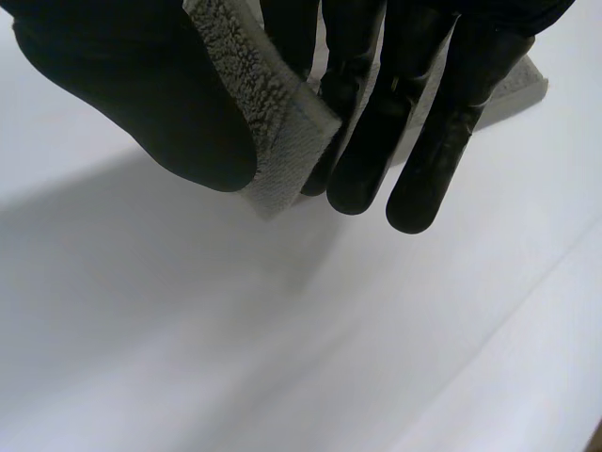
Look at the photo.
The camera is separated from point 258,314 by 265mm.
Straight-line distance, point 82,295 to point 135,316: 36mm.
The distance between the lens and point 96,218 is 246mm.
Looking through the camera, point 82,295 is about 238mm away.
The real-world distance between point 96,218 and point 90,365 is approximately 95mm.
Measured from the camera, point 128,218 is 251mm away.
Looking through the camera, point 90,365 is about 234mm away.
